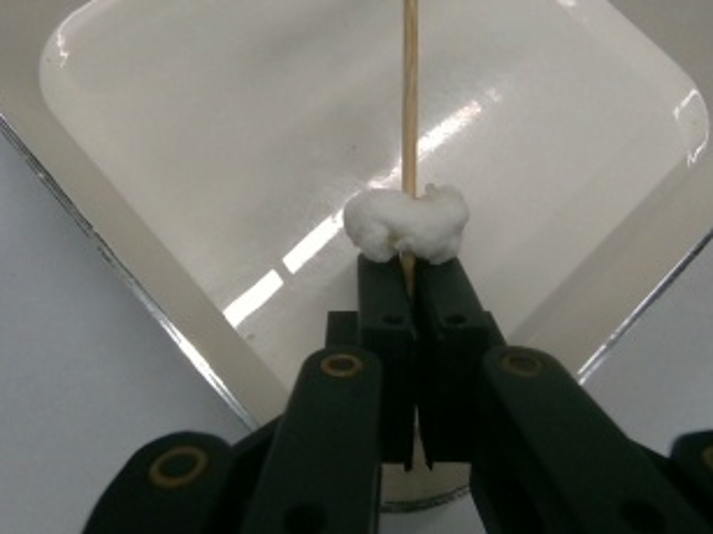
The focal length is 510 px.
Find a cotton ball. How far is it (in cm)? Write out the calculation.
Location: (395, 224)
Opposite edges: (344, 225), (465, 225)
Apparent size = 465 − 344 = 121 px
Physical size ≈ 2.1 cm
Depth = focal length × physical size / apparent size = 510 × 2.1 / 121 = 8.9 cm
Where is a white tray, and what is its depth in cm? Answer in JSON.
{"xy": [189, 96], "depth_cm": 12.3}
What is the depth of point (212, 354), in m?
0.10
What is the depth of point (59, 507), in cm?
10.0
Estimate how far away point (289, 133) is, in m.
0.12
